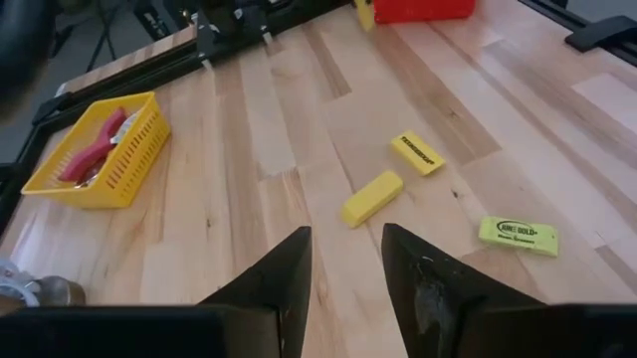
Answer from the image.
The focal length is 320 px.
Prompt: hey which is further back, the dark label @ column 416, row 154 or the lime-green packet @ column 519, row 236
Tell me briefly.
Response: The dark label, by depth.

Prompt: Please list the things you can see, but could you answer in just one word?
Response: Blocks

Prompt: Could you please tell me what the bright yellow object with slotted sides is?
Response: It is a small plastic basket with some items inside.

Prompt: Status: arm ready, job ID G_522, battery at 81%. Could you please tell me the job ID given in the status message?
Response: The job ID is G_522.

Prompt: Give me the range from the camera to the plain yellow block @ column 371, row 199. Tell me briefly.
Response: 27.8 centimetres or so.

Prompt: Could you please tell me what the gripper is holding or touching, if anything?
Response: The gripper is not holding anything; its jaws are open and empty.

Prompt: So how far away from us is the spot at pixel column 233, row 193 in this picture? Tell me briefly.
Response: 34.8 centimetres, roughly.

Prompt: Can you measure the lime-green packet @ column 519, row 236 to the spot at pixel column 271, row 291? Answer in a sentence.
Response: I'd say 22.6 centimetres.

